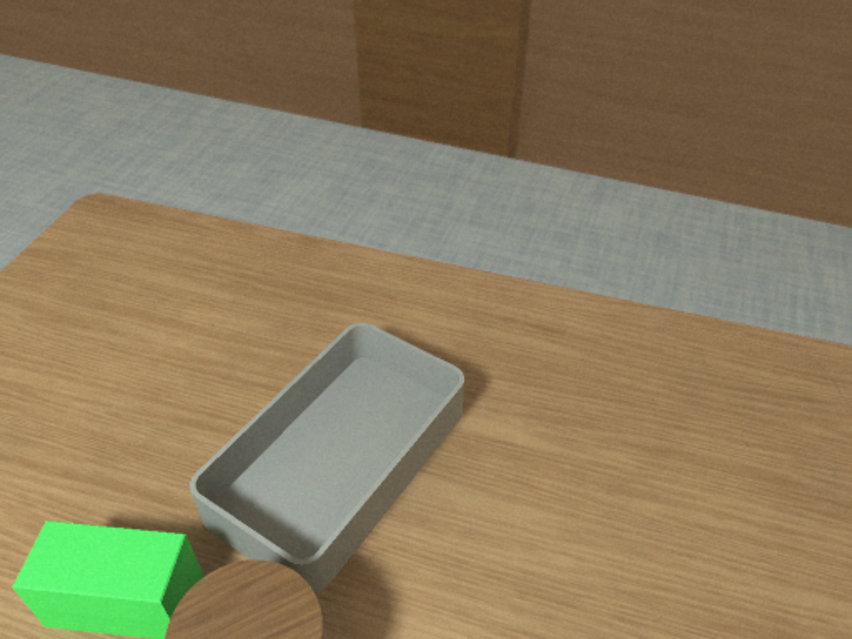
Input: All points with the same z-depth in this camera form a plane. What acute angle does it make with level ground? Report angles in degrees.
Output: 45
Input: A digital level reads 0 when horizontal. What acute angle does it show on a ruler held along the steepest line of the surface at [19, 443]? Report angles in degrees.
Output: 0
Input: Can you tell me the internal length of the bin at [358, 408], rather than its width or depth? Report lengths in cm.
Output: 12
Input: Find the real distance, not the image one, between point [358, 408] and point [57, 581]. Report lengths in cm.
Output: 15
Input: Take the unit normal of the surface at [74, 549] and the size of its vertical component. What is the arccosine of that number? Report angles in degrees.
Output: 0
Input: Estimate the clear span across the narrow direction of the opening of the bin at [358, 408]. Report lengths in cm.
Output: 7
